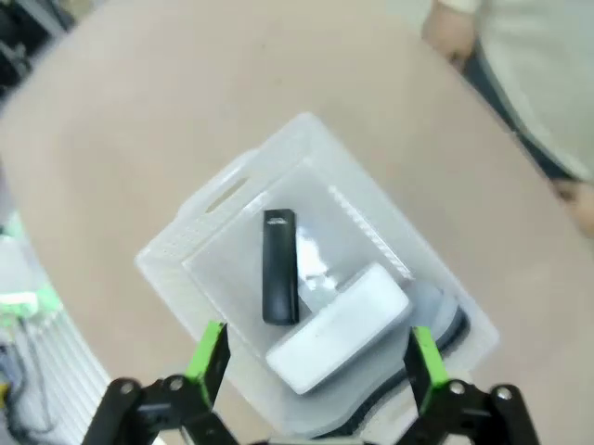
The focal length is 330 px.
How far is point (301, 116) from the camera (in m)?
0.29
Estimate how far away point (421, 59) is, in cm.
36.9
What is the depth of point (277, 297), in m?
0.31
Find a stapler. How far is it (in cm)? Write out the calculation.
Position in the image: (279, 266)
Edges: (280, 209), (280, 325)
Size in pixels = 325 - 209 = 116 px
Actual size ≈ 11.3 cm
Depth = focal length × actual size / size in pixels = 330 × 11.3 / 116 = 32.1 cm
